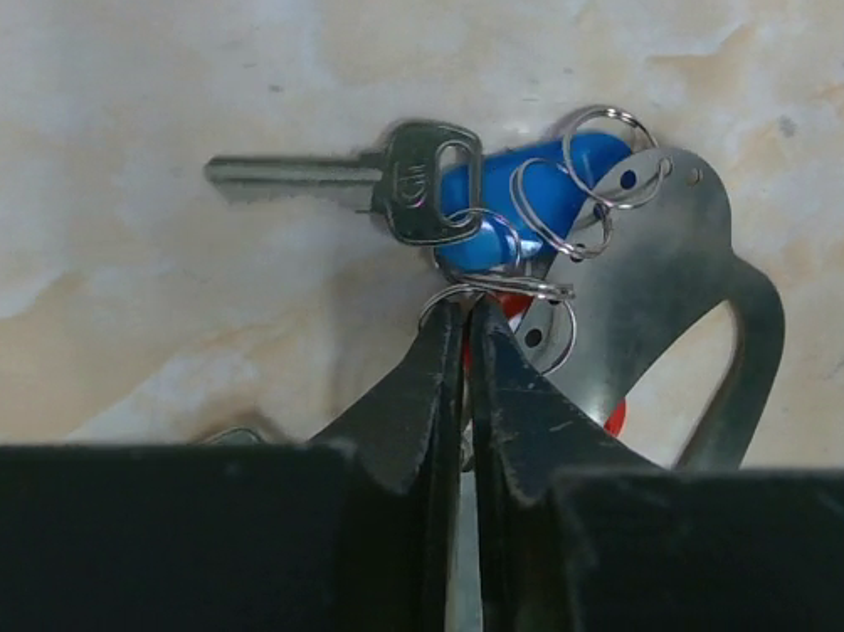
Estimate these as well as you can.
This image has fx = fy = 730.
**Question:** right or left: gripper position relative to the silver key at 384,182 in the photo?
**Answer:** right

**Question:** Horizontal direction for moving the blue key at 596,148 to the silver key at 384,182? (left/right)
**Answer:** left

**Question:** Is a 7 cm forward movement of the gripper going to undershoot the blue key at 596,148 with the fingertips?
**Answer:** no

